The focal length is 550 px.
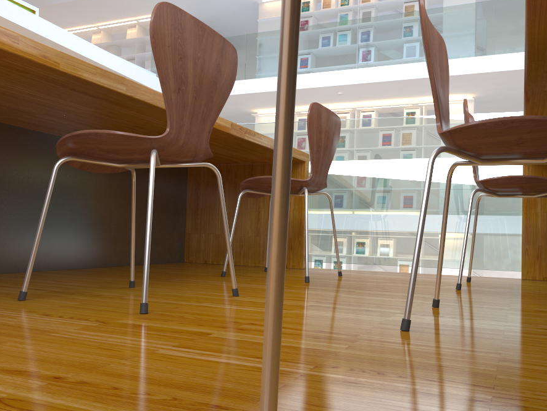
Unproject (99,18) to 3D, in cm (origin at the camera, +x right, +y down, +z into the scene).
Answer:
(-344, -370, 1091)

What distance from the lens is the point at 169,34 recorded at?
1.25 meters

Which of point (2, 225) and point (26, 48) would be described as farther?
point (2, 225)

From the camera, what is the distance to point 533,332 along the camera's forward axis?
41.8 inches

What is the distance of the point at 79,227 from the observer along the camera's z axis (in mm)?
2378

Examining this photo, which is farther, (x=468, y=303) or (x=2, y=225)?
(x=2, y=225)

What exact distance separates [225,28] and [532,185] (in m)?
10.2

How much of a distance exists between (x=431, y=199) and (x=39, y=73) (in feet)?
6.48

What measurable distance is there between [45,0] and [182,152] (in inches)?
417

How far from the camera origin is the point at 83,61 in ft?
4.61

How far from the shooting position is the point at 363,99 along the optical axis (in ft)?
28.3

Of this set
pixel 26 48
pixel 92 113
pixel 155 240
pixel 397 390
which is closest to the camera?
pixel 397 390

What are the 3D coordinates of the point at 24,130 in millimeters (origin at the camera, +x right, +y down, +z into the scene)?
(-960, -290, 2116)

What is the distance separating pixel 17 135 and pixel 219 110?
3.35 feet

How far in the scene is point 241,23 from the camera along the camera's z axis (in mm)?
10938

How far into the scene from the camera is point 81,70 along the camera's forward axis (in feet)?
4.59

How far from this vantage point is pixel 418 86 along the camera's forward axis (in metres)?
7.79

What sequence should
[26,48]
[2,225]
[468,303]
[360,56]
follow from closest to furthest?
[26,48], [468,303], [2,225], [360,56]

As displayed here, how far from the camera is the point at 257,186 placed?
7.33 ft

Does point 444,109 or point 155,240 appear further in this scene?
point 155,240

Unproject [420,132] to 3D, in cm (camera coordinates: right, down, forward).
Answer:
(75, -37, 279)

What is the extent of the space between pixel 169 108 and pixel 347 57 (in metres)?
7.07

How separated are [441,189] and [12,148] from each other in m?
1.95
